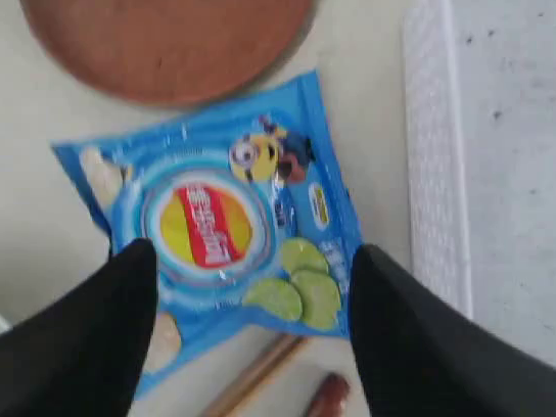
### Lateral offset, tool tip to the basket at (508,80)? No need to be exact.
right by 13 cm

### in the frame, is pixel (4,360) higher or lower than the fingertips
lower

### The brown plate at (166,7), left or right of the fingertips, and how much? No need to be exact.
left by 4 cm

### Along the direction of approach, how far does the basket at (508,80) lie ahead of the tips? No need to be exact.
approximately 15 cm

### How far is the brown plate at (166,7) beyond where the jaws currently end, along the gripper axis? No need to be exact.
approximately 18 cm

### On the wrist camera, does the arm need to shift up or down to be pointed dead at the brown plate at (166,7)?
up

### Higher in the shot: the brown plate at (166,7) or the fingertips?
the brown plate at (166,7)

